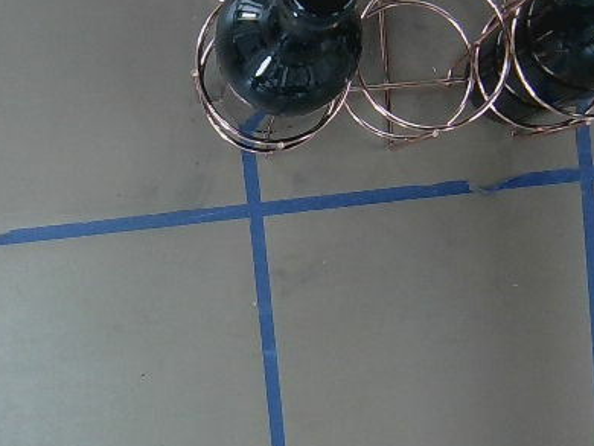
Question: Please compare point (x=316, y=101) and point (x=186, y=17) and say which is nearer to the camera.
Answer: Point (x=316, y=101)

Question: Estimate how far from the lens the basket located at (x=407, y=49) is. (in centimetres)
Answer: Around 51.4 centimeters

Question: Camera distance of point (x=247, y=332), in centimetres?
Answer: Around 50.5 centimeters

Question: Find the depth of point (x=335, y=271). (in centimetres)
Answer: Around 51.1 centimeters

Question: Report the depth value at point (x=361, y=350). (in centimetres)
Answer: Around 51.4 centimeters

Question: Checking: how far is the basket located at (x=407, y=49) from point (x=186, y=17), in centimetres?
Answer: Around 15.6 centimeters

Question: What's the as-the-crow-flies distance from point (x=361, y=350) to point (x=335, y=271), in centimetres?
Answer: Around 6.1 centimeters

